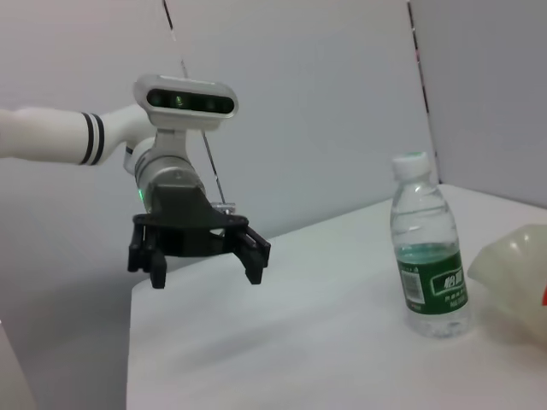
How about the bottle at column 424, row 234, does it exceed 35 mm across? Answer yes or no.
yes
